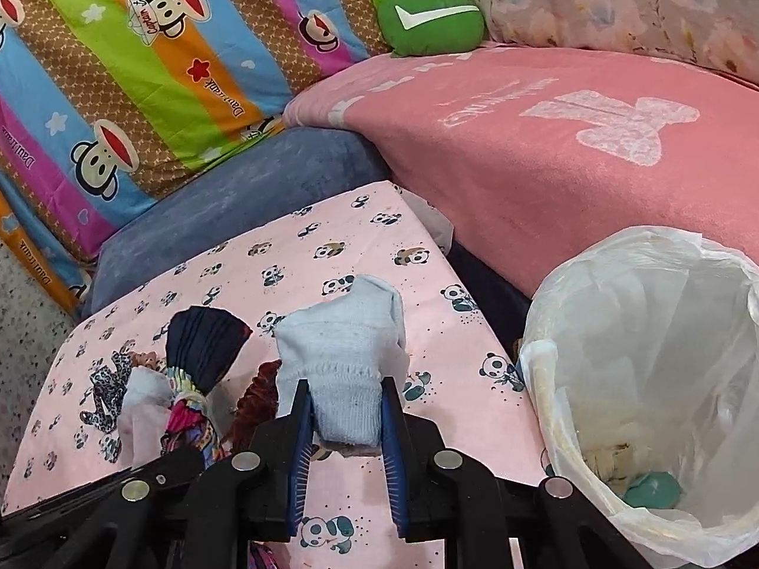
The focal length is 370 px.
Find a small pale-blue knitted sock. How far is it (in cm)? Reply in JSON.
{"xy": [345, 343], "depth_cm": 11.6}
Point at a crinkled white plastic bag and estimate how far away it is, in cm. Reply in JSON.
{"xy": [660, 343], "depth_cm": 27.0}
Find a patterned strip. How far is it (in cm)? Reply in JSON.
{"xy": [73, 69], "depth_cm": 59.0}
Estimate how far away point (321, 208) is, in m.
0.499
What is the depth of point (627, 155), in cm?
27.5
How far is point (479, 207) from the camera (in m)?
0.499
